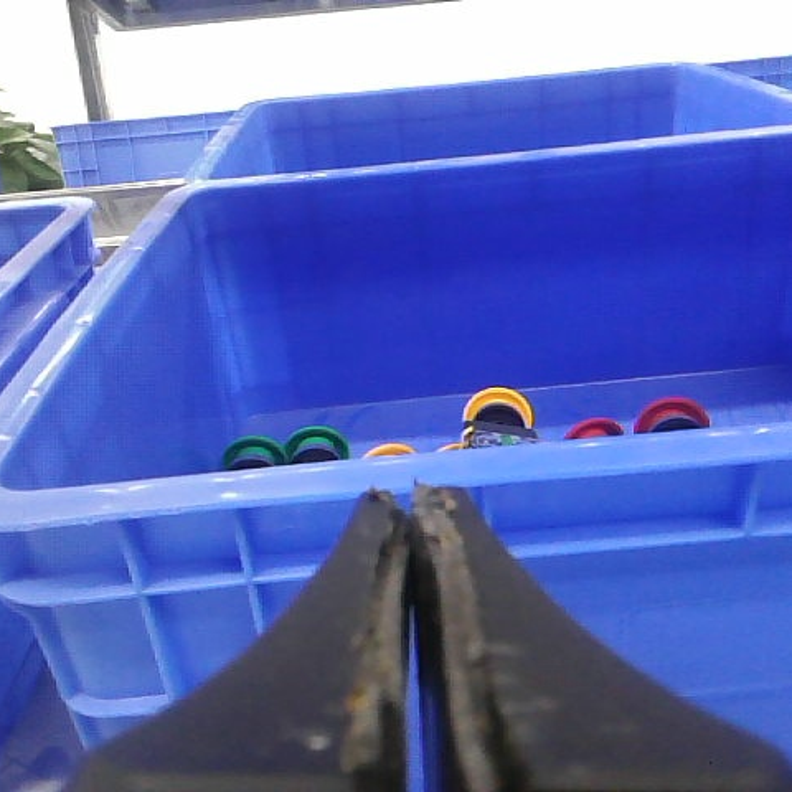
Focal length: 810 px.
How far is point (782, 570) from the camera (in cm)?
22.8
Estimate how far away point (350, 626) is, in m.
0.077
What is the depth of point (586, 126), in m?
0.752
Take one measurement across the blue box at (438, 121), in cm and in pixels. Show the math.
True size ≈ 42.7 cm
Endpoints: (210, 143), (784, 90)
Size in pixels = sqrt((784 - 210)^2 + (143 - 90)^2) = 576 px
